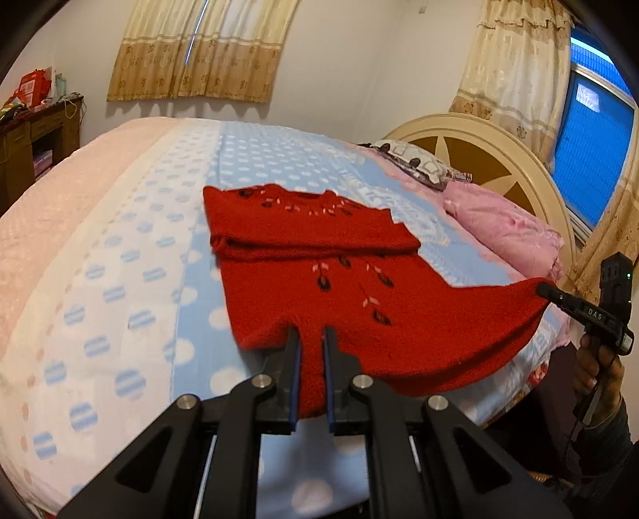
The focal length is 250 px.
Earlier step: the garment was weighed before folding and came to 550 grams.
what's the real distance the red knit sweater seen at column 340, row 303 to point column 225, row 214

Around 8.4 inches

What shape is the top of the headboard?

Curved, like an arch

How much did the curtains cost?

The photo can't tell me that.

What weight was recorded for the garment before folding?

550 grams

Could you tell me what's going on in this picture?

A red knit garment lies partly folded on a bed in a curtained bedroom, with black gripper jaws in front of it and a hand holding another black gripper device at the right.

